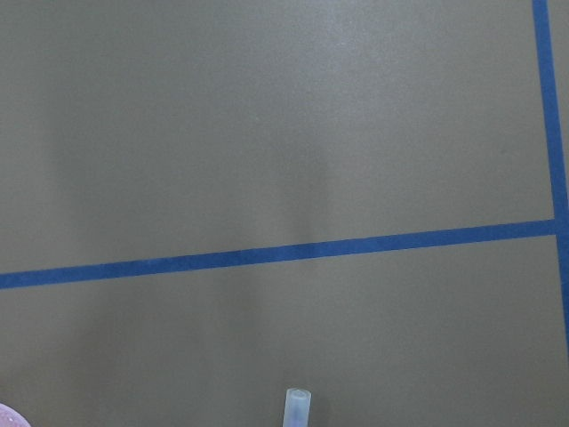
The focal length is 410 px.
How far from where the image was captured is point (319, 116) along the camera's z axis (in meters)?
0.269

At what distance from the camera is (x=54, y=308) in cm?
26.8

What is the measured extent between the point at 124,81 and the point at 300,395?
0.762 ft

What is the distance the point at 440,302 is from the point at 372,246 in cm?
5.7

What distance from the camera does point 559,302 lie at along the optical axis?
0.266m

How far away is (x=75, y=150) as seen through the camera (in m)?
0.269

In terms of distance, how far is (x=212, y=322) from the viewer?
10.53 inches

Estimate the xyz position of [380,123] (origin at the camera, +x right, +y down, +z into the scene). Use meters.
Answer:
(0.062, -0.058, 0.268)

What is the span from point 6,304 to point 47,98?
0.453 ft

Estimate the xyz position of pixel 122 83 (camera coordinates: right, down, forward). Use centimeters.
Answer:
(-10.7, -8.5, 26.9)

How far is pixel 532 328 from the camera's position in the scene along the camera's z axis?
266 mm

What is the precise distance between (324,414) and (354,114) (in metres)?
0.196

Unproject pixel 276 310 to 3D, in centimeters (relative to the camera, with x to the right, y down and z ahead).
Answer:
(-0.6, 6.4, 26.7)

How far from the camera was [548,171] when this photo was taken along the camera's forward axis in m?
0.267

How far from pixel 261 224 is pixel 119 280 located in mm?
100

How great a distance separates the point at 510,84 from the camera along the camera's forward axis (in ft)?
0.880

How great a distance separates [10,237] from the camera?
269 mm

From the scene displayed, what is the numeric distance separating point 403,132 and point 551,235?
0.117 metres
